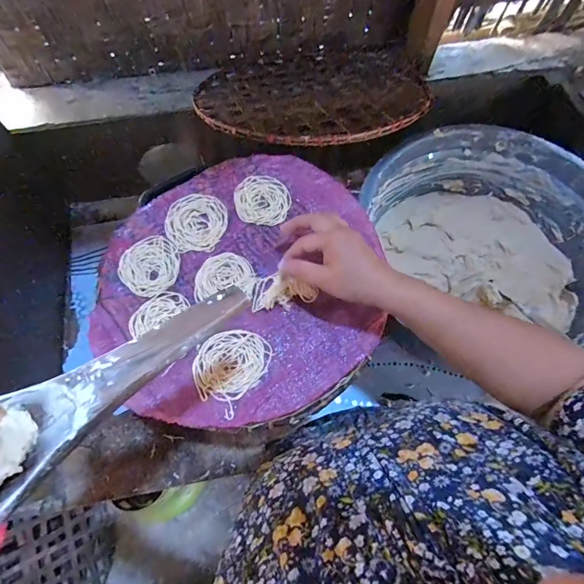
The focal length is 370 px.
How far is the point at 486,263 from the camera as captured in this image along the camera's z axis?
65.0cm

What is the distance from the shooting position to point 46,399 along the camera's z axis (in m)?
0.21

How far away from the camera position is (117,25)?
0.66 m

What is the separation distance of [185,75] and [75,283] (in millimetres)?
474

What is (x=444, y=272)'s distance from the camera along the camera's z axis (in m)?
0.64

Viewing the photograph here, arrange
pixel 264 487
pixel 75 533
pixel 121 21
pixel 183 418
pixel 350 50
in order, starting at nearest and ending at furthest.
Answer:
pixel 264 487 < pixel 183 418 < pixel 121 21 < pixel 350 50 < pixel 75 533

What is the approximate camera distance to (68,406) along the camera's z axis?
202 millimetres

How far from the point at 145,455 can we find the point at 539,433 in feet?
1.72

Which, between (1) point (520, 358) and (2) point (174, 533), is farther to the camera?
(2) point (174, 533)

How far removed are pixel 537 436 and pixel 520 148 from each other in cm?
53.8

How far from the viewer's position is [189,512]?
4.009ft

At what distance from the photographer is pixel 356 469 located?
0.973 ft

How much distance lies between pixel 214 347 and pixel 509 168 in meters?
0.60

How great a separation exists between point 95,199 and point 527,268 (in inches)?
31.12

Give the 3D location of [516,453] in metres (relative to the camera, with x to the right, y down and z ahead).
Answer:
(0.156, 0.113, 0.259)

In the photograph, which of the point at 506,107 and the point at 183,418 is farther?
the point at 506,107

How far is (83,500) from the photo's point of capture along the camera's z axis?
550mm

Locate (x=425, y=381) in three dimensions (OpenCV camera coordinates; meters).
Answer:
(0.222, 0.149, 0.620)

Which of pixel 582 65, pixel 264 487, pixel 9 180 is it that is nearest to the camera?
pixel 264 487

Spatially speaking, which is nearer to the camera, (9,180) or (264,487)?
(264,487)

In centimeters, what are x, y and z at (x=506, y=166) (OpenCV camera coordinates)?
(37.9, -22.2, 65.6)

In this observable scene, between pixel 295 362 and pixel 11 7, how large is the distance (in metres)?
0.74

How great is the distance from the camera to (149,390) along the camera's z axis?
0.40 metres
